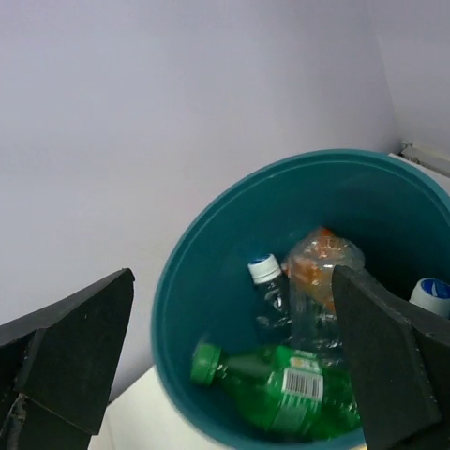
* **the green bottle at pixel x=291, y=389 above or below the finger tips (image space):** below
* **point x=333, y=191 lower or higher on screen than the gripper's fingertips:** higher
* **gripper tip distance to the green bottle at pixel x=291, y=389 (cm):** 15.6
